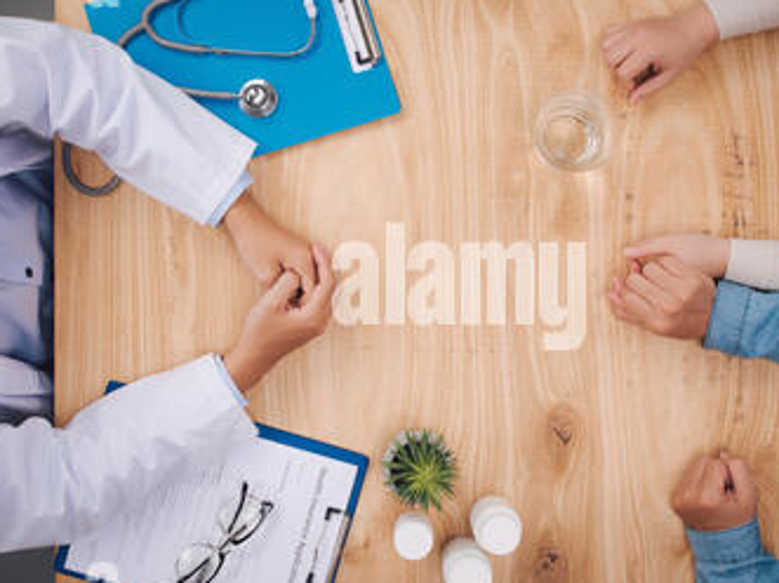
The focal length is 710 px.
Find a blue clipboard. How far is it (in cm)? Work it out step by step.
Location: (340, 551)
Edge pixels: (57, 572), (365, 478)
Apparent size = sqrt((365 - 57)^2 + (572 - 478)^2) = 322 px
Actual size ≈ 38.6 cm
Depth = focal length * actual size / apparent size = 710 * 38.6 / 322 = 85.1 cm
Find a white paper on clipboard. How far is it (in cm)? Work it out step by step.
Location: (252, 565)
Edge pixels: (64, 565), (347, 520)
Apparent size = sqrt((347 - 64)^2 + (565 - 520)^2) = 287 px
Actual size ≈ 34.1 cm
Depth = focal length * actual size / apparent size = 710 * 34.1 / 287 = 84.4 cm
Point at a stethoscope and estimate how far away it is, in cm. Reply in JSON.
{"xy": [250, 90], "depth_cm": 83.0}
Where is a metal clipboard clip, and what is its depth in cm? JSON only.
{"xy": [356, 27], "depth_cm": 83.6}
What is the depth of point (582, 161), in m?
0.847
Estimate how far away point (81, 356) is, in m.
0.840
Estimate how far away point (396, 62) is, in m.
0.844
